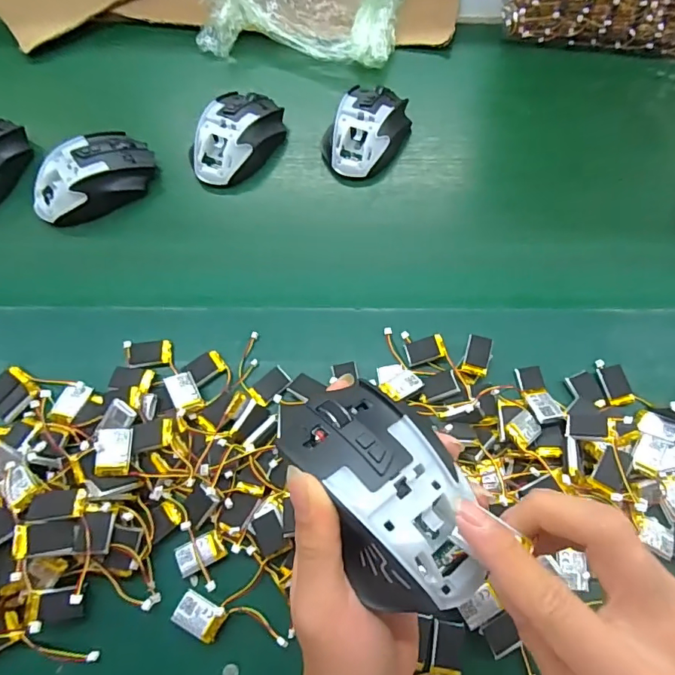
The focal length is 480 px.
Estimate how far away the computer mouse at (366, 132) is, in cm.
48.9
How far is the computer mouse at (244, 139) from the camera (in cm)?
48.5
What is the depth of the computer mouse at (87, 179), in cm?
46.3
